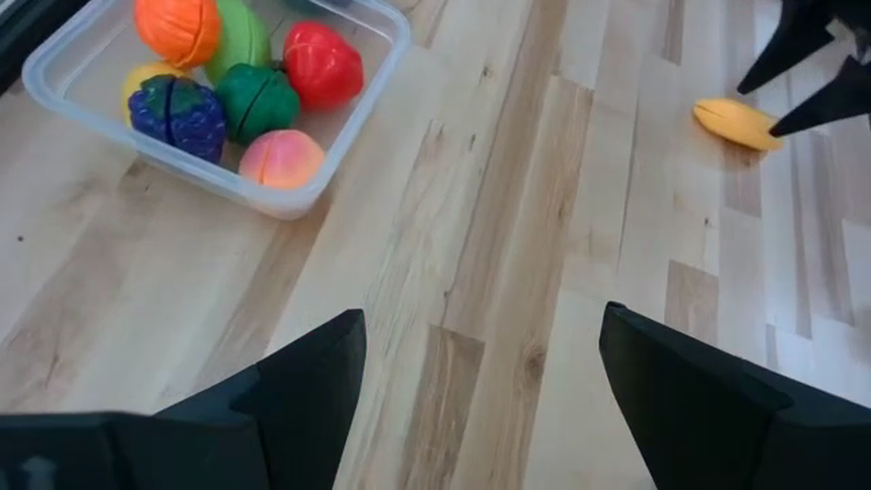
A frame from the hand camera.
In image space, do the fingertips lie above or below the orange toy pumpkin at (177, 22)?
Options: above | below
below
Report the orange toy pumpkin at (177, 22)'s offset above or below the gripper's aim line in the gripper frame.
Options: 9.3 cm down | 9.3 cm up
9.3 cm up
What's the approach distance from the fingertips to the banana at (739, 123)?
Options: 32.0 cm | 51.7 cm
32.0 cm
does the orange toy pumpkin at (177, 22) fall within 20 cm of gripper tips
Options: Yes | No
No
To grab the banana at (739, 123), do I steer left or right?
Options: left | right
right
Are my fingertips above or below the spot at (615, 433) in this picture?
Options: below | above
above
